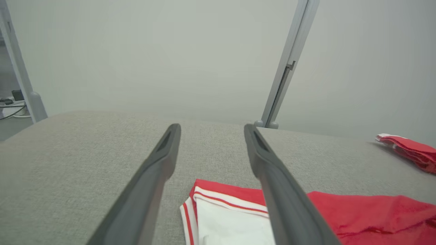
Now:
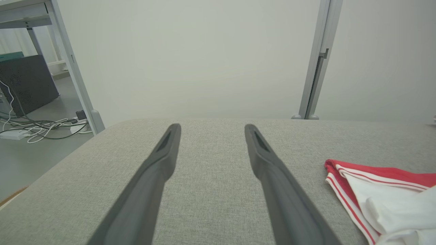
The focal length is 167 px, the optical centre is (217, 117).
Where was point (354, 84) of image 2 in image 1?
[313, 98]
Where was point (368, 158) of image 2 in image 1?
[321, 175]
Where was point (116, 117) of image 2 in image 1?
[62, 103]
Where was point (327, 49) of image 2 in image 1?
[294, 61]
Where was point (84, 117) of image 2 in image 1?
[22, 99]
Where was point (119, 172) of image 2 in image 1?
[49, 182]
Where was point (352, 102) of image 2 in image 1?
[309, 113]
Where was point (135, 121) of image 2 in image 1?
[81, 114]
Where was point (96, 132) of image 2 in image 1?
[36, 119]
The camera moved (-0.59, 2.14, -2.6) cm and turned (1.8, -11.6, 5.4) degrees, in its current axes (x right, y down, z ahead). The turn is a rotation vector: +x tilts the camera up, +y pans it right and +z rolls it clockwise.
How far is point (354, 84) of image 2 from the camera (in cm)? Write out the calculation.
In image 1: (313, 98)
Lens distortion: small
With the camera's turn undone = (313, 98) rotated by (-1.8, 11.6, -5.4) degrees = (362, 89)
Disparity in x = 362 - 354 = 8 px, too small to triangulate
Depth ≈ 62.9 cm
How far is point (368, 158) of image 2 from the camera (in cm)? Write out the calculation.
In image 1: (321, 175)
Lens distortion: too large to triangulate
Depth ≈ 26.6 cm
